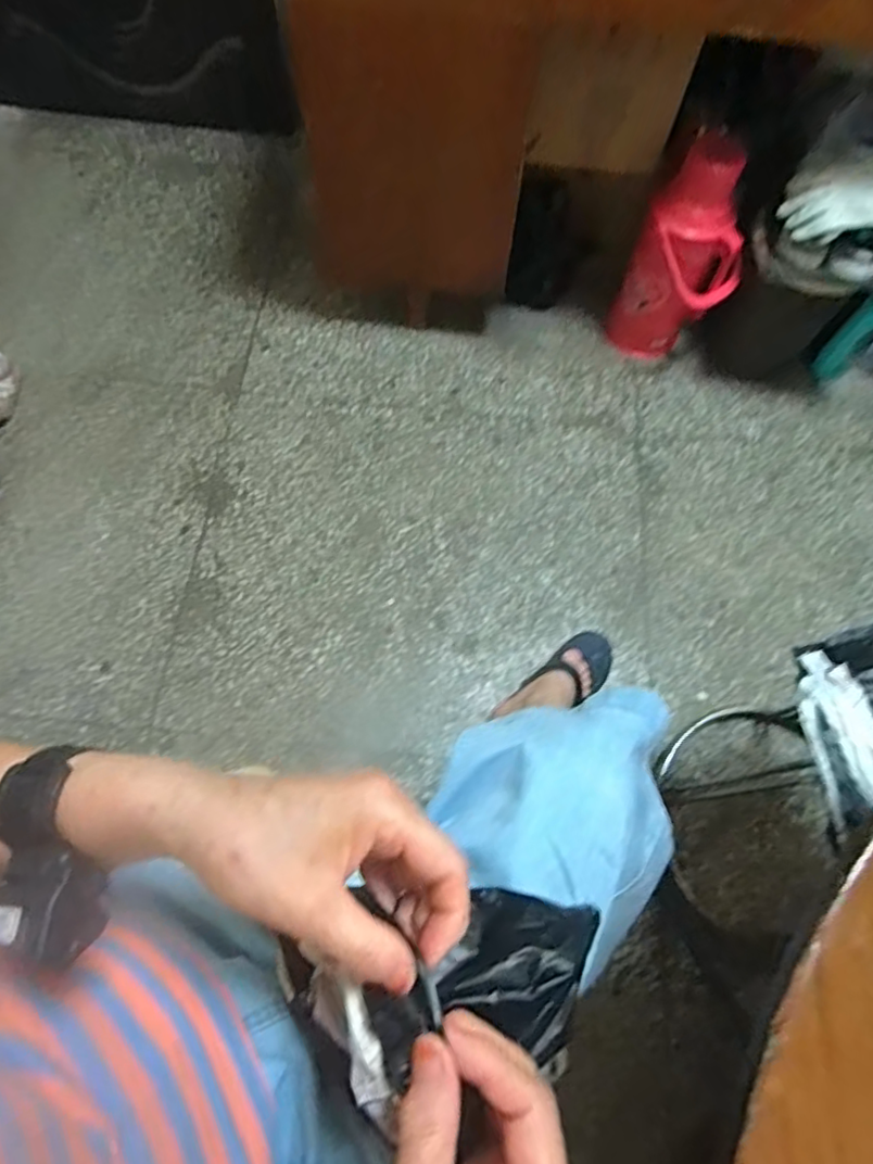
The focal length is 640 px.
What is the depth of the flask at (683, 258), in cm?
123.0
